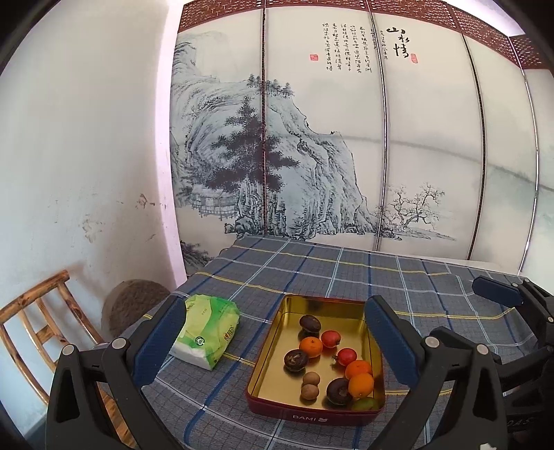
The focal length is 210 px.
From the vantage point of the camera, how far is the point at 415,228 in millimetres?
760

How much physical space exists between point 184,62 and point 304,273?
3.634ft

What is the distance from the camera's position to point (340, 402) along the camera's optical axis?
0.207 metres

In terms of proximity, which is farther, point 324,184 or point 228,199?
point 228,199

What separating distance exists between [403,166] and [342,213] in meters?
0.328

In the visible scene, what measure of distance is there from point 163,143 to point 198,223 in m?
0.458

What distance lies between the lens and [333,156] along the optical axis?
0.771 meters

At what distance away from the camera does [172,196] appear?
3.246 ft

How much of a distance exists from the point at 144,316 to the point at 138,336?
1.381ft

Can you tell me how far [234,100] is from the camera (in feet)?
2.495

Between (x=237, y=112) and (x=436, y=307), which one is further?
(x=237, y=112)

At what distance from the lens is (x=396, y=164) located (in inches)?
28.28

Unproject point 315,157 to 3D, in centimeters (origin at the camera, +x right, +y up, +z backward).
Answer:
(15.6, 30.5, -78.7)

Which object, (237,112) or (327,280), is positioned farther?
(237,112)

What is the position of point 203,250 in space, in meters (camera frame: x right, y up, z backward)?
(-0.376, -0.081, -1.060)

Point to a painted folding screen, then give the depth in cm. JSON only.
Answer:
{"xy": [346, 155], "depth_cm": 75.9}

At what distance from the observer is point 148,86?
73.1cm

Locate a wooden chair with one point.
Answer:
(31, 325)

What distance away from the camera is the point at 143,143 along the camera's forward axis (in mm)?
819
